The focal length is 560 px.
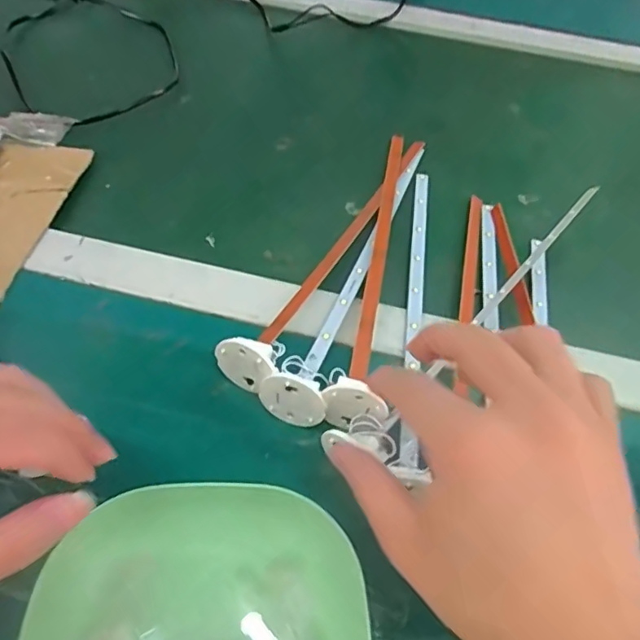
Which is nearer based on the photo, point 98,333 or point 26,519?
point 26,519

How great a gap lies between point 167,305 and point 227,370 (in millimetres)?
73

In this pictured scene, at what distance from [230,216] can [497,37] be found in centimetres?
41.7

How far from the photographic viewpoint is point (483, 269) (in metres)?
0.407

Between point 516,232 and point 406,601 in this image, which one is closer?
point 406,601

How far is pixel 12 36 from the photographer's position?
561 mm

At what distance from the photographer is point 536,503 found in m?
0.180

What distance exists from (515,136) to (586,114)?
86 mm

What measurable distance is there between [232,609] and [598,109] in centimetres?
54.3

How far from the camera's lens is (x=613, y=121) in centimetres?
53.9

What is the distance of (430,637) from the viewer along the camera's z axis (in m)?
0.261

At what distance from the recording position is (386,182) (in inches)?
17.91

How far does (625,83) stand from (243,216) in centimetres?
43.7

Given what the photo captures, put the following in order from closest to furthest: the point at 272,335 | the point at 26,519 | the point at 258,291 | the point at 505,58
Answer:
the point at 26,519, the point at 272,335, the point at 258,291, the point at 505,58

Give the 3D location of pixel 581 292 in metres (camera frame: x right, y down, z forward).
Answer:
(0.194, -0.020, 0.416)

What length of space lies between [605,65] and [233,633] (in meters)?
0.649

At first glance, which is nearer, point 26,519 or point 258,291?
point 26,519

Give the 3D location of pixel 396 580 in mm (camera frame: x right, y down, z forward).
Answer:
(38, 129, 278)

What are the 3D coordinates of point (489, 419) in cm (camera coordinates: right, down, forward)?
(5.8, 3.4, 19.3)

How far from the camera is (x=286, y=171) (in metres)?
0.473

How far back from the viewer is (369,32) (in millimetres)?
625

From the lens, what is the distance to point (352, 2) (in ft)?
2.156

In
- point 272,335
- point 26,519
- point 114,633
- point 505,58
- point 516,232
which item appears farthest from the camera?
point 505,58
